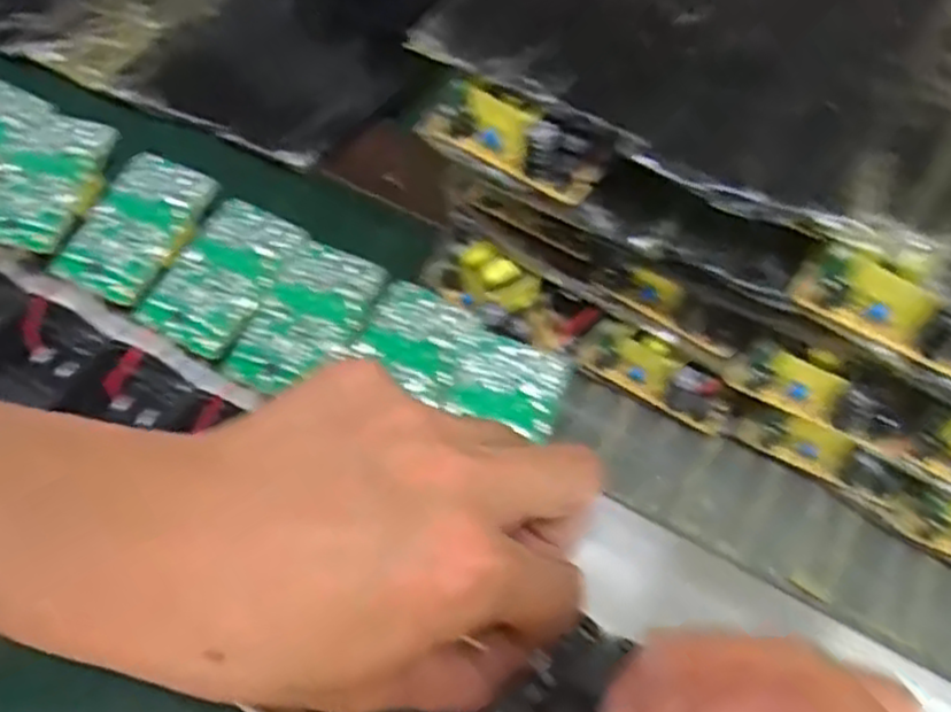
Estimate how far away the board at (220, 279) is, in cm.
32.1
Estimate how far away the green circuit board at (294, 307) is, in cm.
31.2
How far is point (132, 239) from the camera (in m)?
0.33
